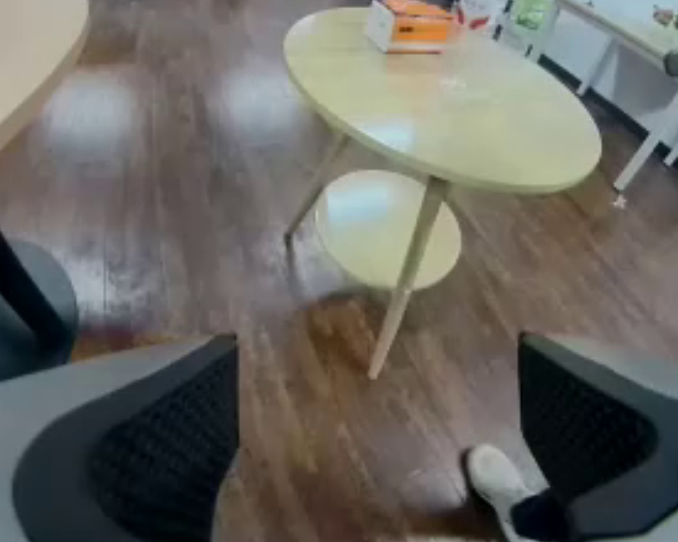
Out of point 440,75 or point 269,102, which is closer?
point 440,75

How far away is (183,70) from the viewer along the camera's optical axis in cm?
163.6

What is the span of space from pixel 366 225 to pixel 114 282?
0.72 metres

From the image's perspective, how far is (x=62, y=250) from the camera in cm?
102.6

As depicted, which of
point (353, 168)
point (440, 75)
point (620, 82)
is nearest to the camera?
point (440, 75)

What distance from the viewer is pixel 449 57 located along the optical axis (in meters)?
0.60

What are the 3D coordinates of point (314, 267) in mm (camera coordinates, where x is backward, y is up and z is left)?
(-1161, 10, 75)

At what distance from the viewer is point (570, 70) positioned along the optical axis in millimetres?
2447

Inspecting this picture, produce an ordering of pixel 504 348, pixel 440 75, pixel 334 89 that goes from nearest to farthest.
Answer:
pixel 334 89 → pixel 440 75 → pixel 504 348

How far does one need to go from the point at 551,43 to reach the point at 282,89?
2.53 m

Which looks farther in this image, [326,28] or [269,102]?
[269,102]

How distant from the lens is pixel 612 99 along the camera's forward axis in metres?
2.23

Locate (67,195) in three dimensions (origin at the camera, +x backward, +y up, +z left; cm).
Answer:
(-112.2, 19.4, 91.3)

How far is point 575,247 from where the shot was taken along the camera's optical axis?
1387 millimetres

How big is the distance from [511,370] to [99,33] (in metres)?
2.59

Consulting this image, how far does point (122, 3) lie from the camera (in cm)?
197.3

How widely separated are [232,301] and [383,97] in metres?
0.76

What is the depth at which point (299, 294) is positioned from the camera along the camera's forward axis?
1.10 meters

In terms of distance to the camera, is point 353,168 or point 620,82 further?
point 620,82

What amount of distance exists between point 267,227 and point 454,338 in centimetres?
66.9

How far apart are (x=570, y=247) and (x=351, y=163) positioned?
974 millimetres

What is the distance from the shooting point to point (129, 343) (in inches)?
36.90

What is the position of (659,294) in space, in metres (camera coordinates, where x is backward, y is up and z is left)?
(-1.299, -0.192, -1.328)
